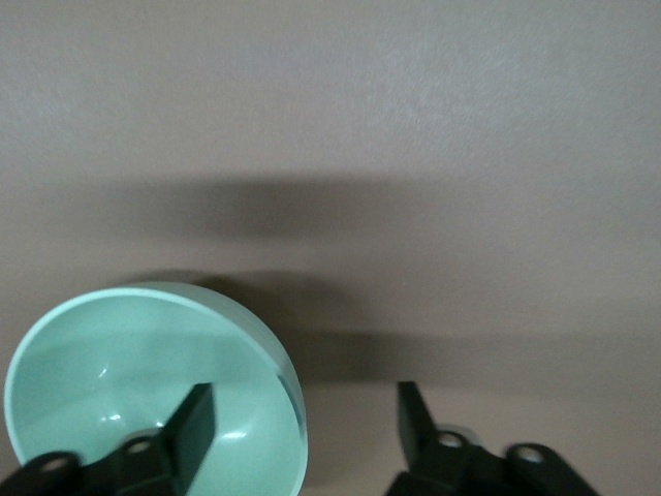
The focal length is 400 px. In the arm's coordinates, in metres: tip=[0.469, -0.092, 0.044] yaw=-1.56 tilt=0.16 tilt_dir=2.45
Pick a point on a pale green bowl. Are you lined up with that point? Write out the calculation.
Pale green bowl: pixel (101, 371)
Going straight down, the gripper lands at: (320, 341)
Error right in the picture ≈ -0.114 m
Error up in the picture ≈ -0.013 m
Picture right, in the arm's axes = (cos(yaw), sin(yaw)) = (cos(-1.56), sin(-1.56)) = (0.011, -1.000)
Picture up, in the arm's axes = (-sin(yaw), cos(yaw)) = (1.000, 0.011)
Move = error right · picture right + error up · picture up = -0.114 · (0.011, -1.000) + (-0.013) · (1.000, 0.011) = (-0.014, 0.114) m
Target = tip + move = (0.469, -0.092) + (-0.014, 0.114) = (0.455, 0.022) m
Length of the move = √((-0.014)² + 0.114²) = 0.115 m
Lined up (within 0.02 m)? 0.115 ≥ 0.02, so no
